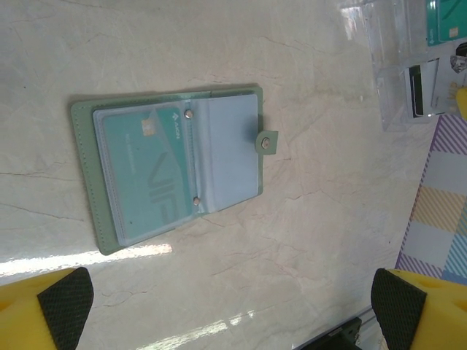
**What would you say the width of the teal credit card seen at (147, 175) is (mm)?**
60

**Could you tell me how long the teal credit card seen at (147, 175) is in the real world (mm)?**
92

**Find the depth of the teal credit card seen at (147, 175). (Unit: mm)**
200

